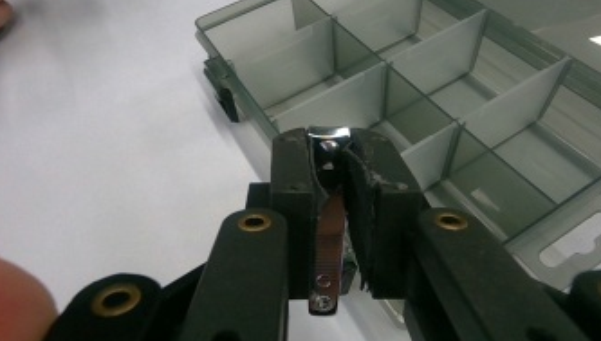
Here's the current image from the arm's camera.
What's the depth to the point at column 482, row 71?
22.8 centimeters
Quick one: depth of the point at column 46, row 211?
21.3 centimeters
The point at column 388, row 174 vs the point at column 277, row 92, which is nearer the lens?
The point at column 388, row 174
The point at column 168, row 195 — depth?
20.9 centimeters
Estimate the distance between the camera and the point at column 36, row 118.
26.0 centimeters
